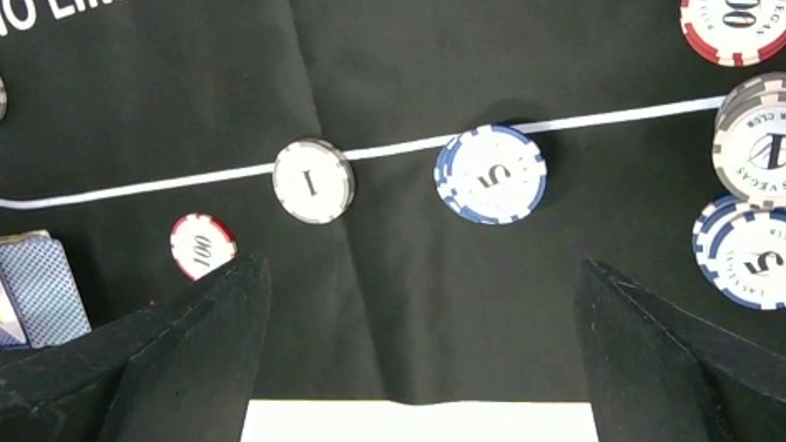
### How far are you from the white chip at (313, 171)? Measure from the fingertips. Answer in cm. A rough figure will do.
16 centimeters

